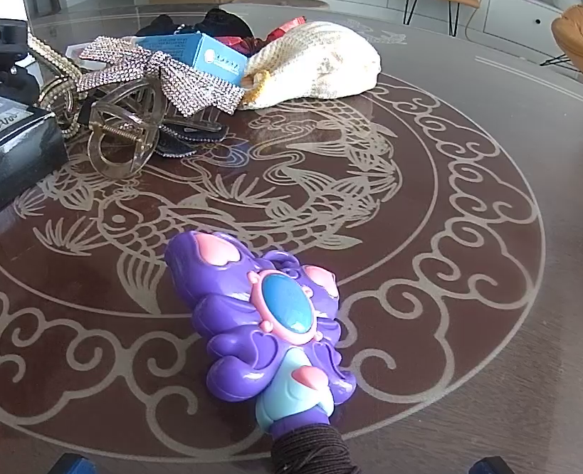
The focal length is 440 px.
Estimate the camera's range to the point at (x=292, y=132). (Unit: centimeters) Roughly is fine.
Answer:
Approximately 24 cm.
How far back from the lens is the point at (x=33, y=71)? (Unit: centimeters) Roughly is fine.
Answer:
Roughly 38 cm.
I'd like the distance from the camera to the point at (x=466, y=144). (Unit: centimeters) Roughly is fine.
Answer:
Its depth is about 25 cm.
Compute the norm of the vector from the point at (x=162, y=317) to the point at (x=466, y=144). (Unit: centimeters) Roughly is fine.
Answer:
It's about 20 cm.
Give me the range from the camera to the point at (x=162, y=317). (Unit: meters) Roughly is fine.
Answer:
It's 0.14 m away.
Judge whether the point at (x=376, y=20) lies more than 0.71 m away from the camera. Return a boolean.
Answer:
false
